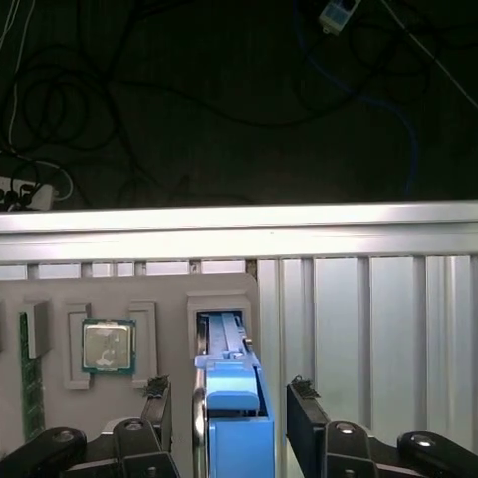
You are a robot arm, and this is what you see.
- If a sheet were pulled sideways across the picture so it covered the disk before the square processor chip at (107, 346), which side would it come from, left or right?
(A) right (B) left
- (A)
- From which side of the photo should a sideways-moving cover start so that the square processor chip at (107, 346) stays visible longer than the disk, left or right?
(A) right (B) left
- (A)
